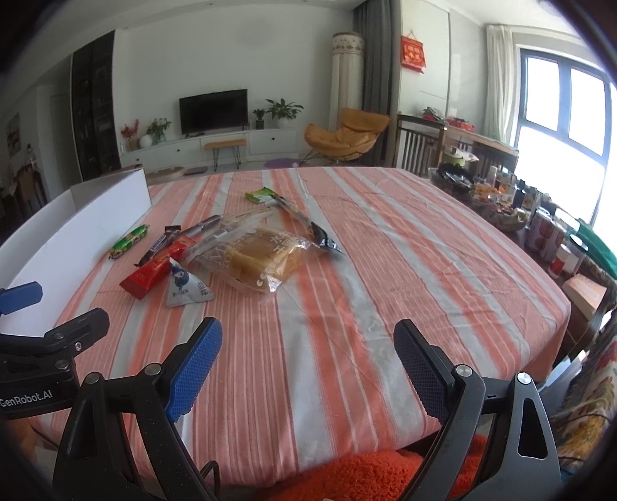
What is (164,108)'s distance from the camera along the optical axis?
2155 millimetres

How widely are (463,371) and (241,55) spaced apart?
322.1cm

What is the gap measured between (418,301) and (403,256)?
93 millimetres

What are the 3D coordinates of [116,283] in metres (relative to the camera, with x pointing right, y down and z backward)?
(-0.278, 0.042, -0.269)

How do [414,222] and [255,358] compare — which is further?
[414,222]

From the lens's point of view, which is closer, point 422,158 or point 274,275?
point 274,275

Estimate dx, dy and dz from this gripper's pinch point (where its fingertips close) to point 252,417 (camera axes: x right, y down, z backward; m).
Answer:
(-0.043, 0.093, -0.027)

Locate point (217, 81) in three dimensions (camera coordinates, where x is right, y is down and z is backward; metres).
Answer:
(-1.054, -2.087, -2.154)

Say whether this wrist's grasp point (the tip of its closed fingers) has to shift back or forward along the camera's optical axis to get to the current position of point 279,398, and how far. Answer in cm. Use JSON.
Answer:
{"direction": "forward", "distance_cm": 4.2}

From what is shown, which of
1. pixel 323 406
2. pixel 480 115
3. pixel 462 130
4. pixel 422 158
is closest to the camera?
pixel 323 406

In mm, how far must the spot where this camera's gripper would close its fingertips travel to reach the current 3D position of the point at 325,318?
120

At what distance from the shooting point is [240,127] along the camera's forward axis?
2551 mm

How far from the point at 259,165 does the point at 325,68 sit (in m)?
1.544

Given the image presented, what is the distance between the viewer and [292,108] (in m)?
2.520

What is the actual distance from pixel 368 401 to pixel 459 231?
15.81 inches

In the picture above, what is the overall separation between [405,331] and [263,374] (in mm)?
143

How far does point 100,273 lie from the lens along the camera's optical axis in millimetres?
281

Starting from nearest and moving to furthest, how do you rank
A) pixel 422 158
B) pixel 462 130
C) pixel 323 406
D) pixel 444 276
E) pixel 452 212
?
pixel 323 406 < pixel 444 276 < pixel 452 212 < pixel 462 130 < pixel 422 158

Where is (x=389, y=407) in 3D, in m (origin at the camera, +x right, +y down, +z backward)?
(0.071, 0.128, -0.162)

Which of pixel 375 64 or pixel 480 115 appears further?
pixel 480 115

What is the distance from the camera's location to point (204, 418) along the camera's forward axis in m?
0.149

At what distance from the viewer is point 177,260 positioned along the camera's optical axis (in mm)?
297

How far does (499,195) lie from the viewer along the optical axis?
0.610m

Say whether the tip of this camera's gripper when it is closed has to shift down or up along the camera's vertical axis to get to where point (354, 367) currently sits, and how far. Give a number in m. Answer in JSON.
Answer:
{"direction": "down", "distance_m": 0.066}

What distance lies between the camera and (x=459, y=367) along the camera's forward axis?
0.065 meters

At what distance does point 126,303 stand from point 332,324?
0.262 m

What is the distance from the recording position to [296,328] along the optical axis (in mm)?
234
